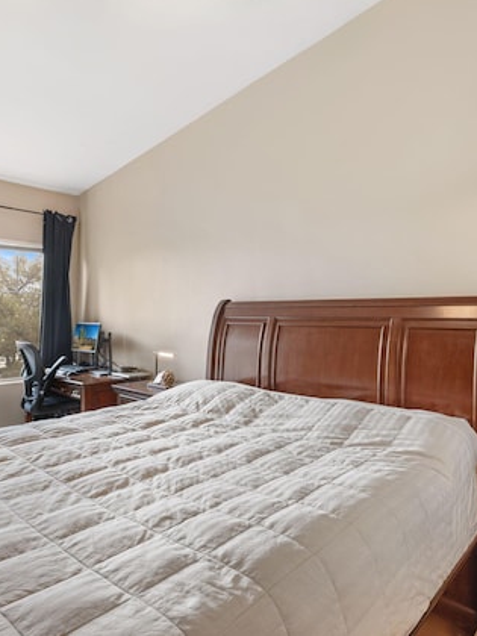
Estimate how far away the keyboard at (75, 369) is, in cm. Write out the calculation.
Opposite edges: (56, 372), (90, 369)
Actual span ≈ 32.1 cm
Apparent span = sqrt((90 - 56)^2 + (372 - 369)^2) = 34 px
Focal length ≈ 430 px
Distance from the camera = focal length * actual span / apparent span = 430 * 32.1 / 34 = 406.0 cm
